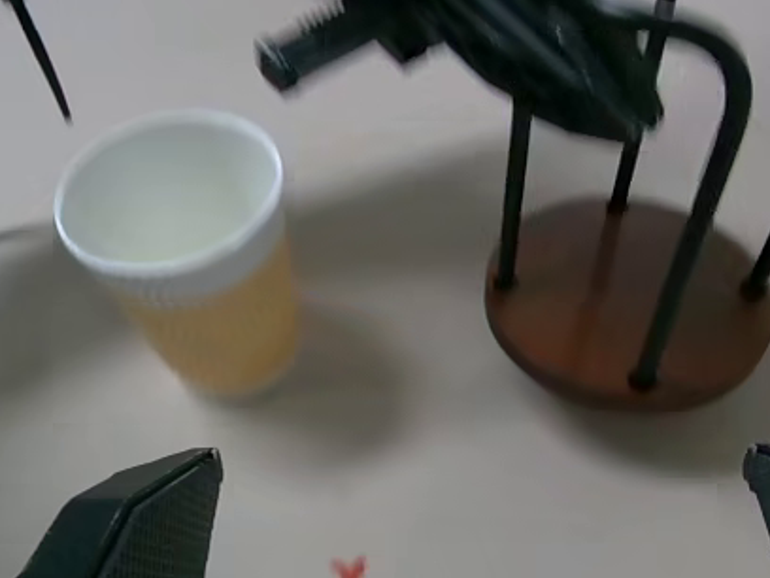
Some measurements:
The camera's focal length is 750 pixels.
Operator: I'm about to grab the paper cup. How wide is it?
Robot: About 6.5 cm
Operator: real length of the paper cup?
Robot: About 9.4 cm
